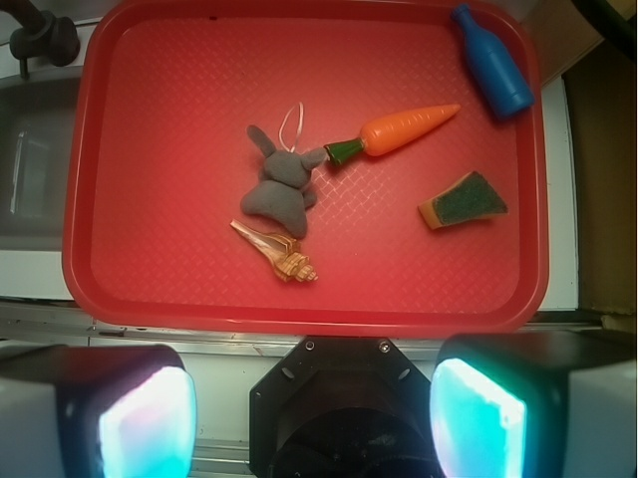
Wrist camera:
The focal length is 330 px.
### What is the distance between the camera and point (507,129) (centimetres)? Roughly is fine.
29

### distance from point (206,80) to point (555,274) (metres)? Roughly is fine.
0.37

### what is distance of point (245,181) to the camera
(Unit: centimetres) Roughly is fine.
29

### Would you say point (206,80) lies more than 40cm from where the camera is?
No.

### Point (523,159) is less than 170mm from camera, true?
No.

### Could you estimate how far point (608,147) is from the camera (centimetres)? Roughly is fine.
26

